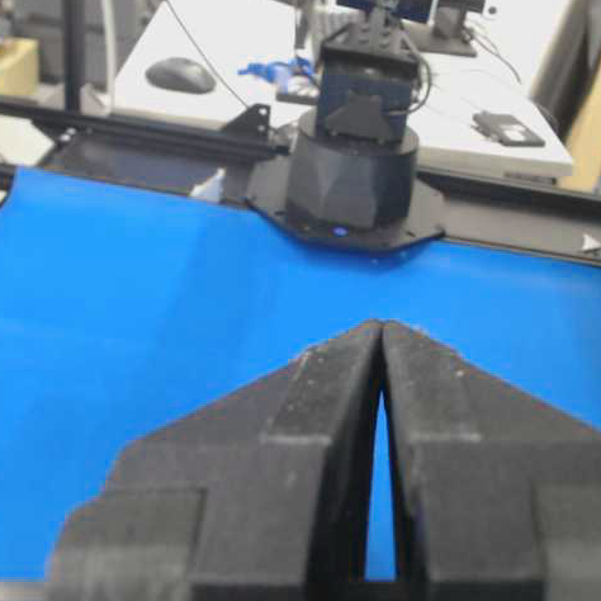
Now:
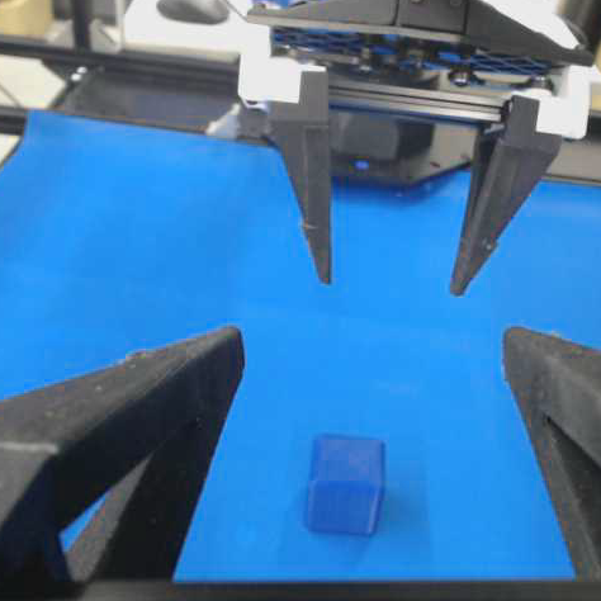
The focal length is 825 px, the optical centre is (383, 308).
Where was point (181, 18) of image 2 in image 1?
[169, 86]
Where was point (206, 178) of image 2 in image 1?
[188, 238]
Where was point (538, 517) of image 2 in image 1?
hidden
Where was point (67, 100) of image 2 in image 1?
[55, 159]
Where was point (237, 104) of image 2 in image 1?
[221, 169]
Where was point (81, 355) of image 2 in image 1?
[59, 405]
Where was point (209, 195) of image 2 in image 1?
[191, 255]
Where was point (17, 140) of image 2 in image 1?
[3, 195]
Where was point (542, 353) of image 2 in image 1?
moved
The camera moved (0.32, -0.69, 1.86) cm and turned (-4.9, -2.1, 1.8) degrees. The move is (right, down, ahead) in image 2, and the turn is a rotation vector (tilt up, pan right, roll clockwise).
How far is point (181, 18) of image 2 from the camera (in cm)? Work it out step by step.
In image 1: (169, 86)
Lens distortion: small
Corrected for the turn = (169, 86) rotated by (4.9, 2.1, -1.8) degrees = (188, 17)
Disparity in x = 188 − 181 = 7 px, too small to triangulate
Depth ≈ 108.4 cm
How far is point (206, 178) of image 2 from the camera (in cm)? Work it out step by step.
In image 1: (188, 238)
Lens distortion: small
Corrected for the turn = (188, 238) rotated by (4.9, 2.1, -1.8) degrees = (215, 173)
Disparity in x = 215 − 206 = 9 px, too small to triangulate
Depth ≈ 71.4 cm
